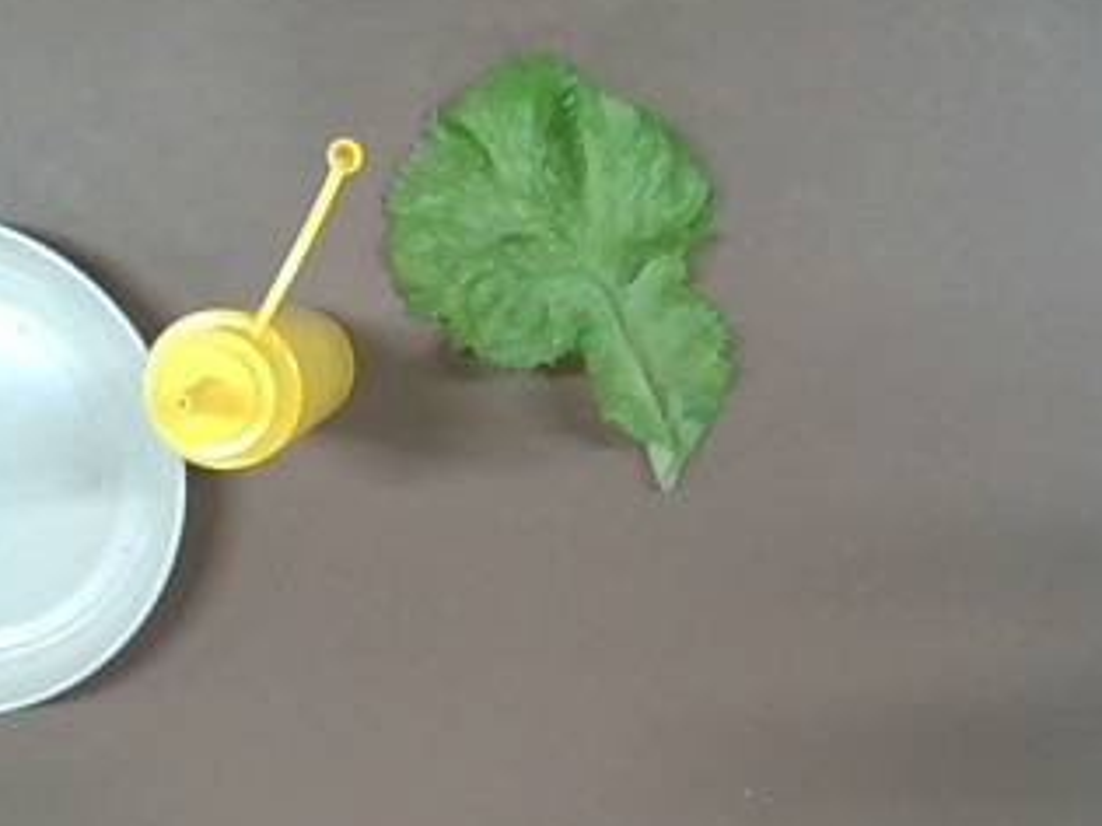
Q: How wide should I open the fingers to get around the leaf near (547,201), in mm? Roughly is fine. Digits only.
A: 141
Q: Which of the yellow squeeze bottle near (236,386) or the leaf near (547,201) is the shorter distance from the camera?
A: yellow squeeze bottle
